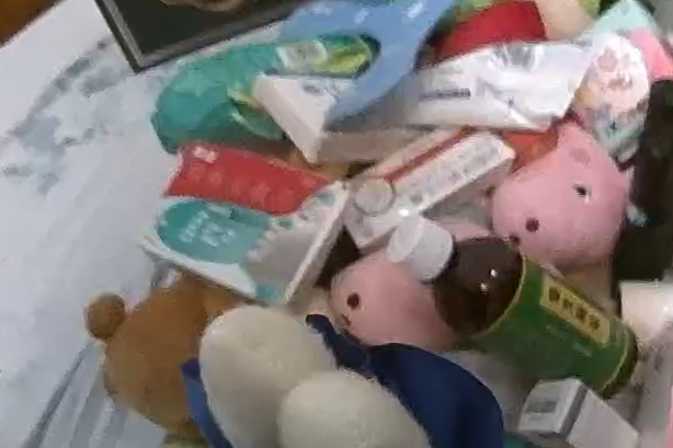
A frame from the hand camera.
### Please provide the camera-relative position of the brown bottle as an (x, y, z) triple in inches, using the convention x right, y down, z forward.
(2.6, 0.7, 12.1)

